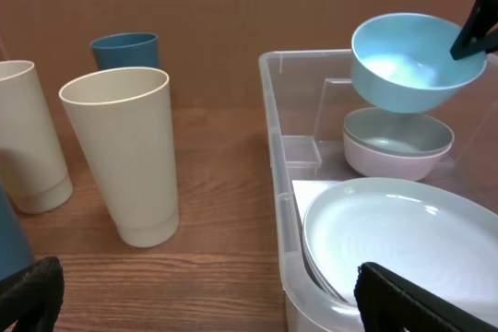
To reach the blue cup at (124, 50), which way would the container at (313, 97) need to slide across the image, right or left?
left
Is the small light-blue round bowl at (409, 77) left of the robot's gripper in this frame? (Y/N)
N
